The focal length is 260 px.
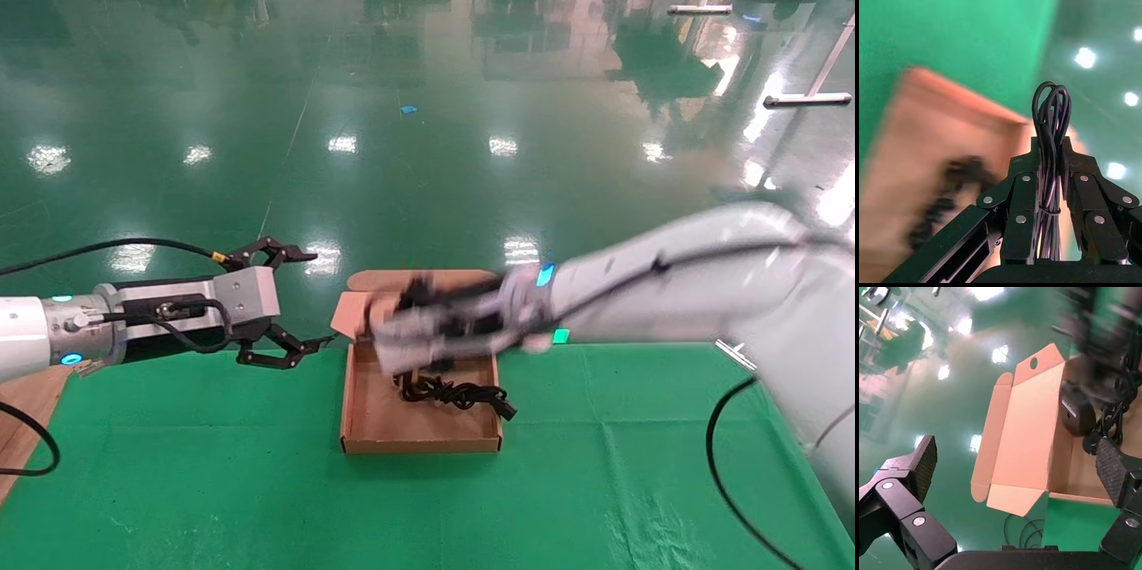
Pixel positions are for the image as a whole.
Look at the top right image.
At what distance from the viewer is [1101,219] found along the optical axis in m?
0.08

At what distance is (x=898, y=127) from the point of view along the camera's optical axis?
0.979 ft

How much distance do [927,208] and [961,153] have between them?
76 millimetres

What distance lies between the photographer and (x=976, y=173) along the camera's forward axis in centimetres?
34.8

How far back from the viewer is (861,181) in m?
0.28

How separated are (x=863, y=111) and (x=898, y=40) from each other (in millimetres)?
87

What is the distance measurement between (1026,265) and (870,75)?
0.919ft

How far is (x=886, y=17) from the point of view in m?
0.29

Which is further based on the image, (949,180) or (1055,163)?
(949,180)

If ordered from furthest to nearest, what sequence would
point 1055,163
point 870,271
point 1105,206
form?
point 870,271 > point 1055,163 > point 1105,206

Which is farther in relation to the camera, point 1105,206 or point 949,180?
point 949,180

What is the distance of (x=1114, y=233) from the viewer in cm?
7.7

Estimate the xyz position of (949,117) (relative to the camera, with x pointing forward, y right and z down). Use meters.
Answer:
(0.329, -0.061, -0.029)

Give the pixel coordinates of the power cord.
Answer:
(1051, 118)

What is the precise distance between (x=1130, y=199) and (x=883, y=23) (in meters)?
0.30

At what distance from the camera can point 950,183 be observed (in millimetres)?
330

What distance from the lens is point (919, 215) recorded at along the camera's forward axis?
311mm

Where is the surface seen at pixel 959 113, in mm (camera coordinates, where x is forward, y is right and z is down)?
(334, -50, -36)
